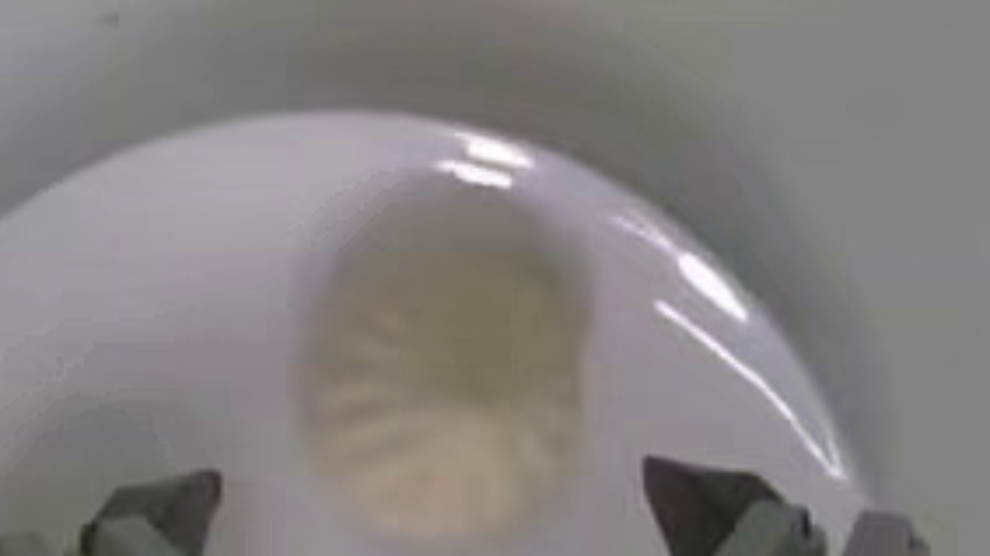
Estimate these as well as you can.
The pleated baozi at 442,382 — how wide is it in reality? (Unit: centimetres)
Maybe 7.7 cm.
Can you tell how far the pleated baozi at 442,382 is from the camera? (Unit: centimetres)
I'd say 29.7 cm.
